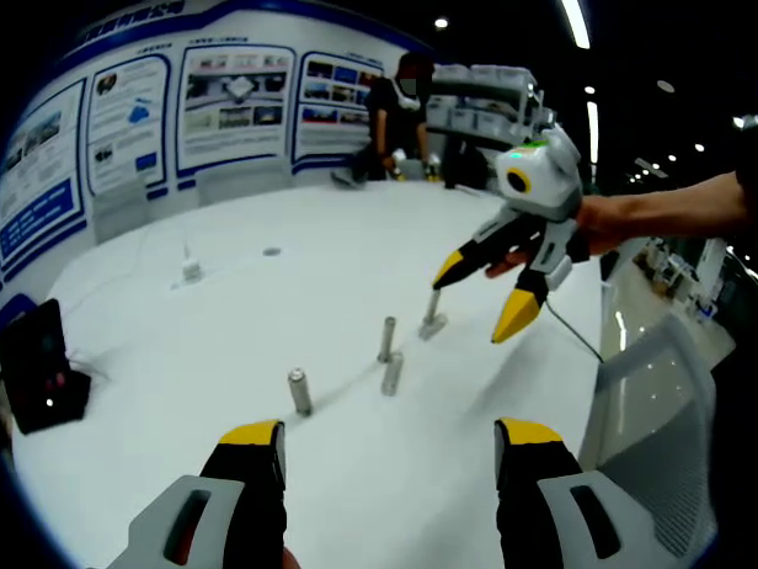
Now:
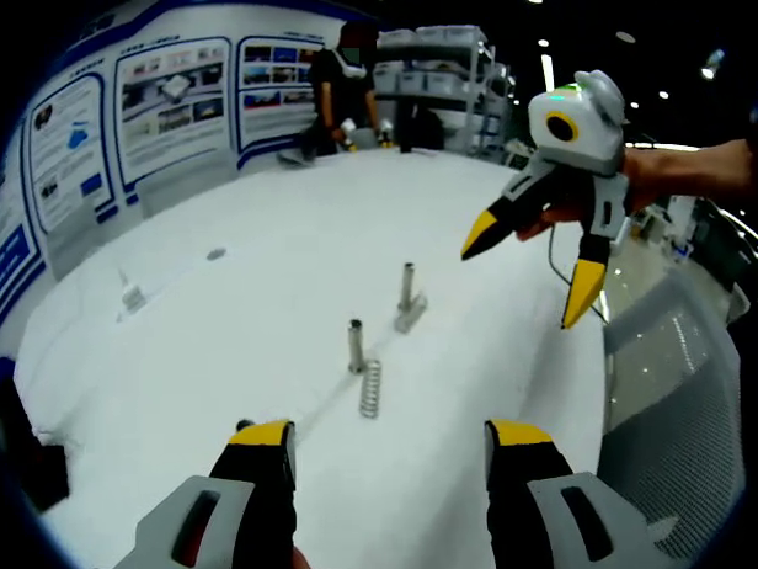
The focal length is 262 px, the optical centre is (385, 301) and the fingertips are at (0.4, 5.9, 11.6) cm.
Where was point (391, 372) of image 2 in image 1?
[411, 369]
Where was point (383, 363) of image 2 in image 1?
[405, 360]
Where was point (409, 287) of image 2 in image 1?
[434, 305]
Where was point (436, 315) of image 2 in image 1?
[453, 332]
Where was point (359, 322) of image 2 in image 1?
[394, 319]
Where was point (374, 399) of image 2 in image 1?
[394, 386]
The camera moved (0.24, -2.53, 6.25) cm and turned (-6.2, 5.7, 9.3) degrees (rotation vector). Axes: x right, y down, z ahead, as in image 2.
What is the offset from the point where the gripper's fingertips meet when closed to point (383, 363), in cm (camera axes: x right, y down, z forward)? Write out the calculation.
Match in image 1: (405, 360)
Lens distortion: small
With the camera's turn undone = (405, 360) rotated by (6.2, -5.7, -9.3) degrees = (386, 329)
Parallax in y = 329 − 363 = -34 px
Pixels from centre = 329 − 301 = 28 px
Depth = (focal length × move down − pixels from centre × move ahead) ÷ parallax = (262 × (-2.53) − 28 × 6.25) ÷ (-34) = (-662.86 − 175) ÷ (-34) = -837.86 ÷ (-34) = 24.6 cm
Right of the camera = (x − centre x) × depth ÷ focal length = (383 − 385) × 24.6 ÷ 262 = -0.2 cm
Down from the camera = (y − centre y) × depth ÷ focal length = (363 − 301) × 24.6 ÷ 262 = 5.8 cm
Offset = (right, down, depth) − fingertips = (-0.2, 5.8, 24.6) − (0.4, 5.9, 11.6) = (-0.6, -0.1, 13.0) cm
Between the fingers? no
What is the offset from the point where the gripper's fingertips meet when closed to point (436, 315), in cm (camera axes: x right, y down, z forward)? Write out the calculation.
Match in image 1: (453, 332)
Lens distortion: small
With the camera's turn undone = (453, 332) rotated by (6.2, -5.7, -9.3) degrees = (427, 294)
Parallax in y = 294 − 315 = -21 px
Pixels from centre = 294 − 301 = -7 px
Depth = (focal length × move down − pixels from centre × move ahead) ÷ parallax = (262 × (-2.53) − (-7) × 6.25) ÷ (-21) = (-662.86 − (-43.75)) ÷ (-21) = -619.11 ÷ (-21) = 29.5 cm
Right of the camera = (x − centre x) × depth ÷ focal length = (436 − 385) × 29.5 ÷ 262 = 5.7 cm
Down from the camera = (y − centre y) × depth ÷ focal length = (315 − 301) × 29.5 ÷ 262 = 1.6 cm
Offset = (right, down, depth) − fingertips = (5.7, 1.6, 29.5) − (0.4, 5.9, 11.6) = (5.3, -4.3, 17.9) cm
Between the fingers? no
